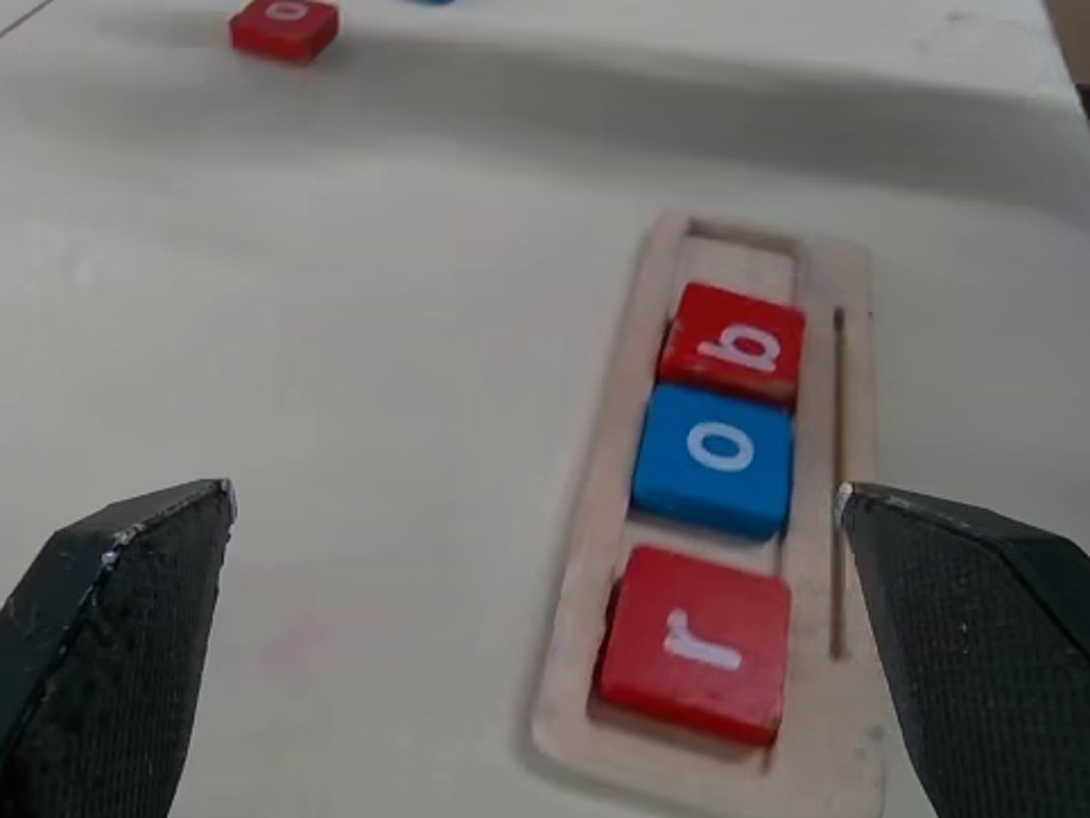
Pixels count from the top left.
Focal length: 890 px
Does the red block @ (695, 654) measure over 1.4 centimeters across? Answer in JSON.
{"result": true}

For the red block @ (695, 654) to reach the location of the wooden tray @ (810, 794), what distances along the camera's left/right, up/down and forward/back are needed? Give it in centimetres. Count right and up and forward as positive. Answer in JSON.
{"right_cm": 1.8, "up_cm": -2.2, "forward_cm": -0.7}

